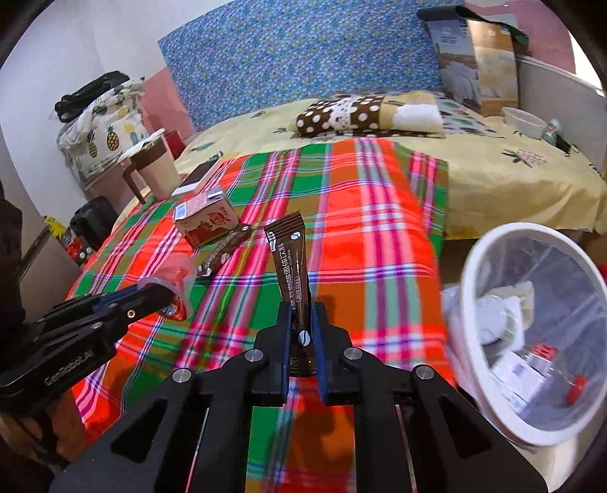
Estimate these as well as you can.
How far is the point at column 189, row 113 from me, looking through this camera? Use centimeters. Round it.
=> approx. 128 cm
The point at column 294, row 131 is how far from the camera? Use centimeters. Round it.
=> approx. 75 cm
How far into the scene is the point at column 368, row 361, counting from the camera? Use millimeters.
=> approx. 74 mm
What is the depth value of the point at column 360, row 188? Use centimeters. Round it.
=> approx. 27 cm
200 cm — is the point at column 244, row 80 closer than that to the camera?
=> yes
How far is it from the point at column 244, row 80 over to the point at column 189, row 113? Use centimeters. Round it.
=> approx. 45 cm
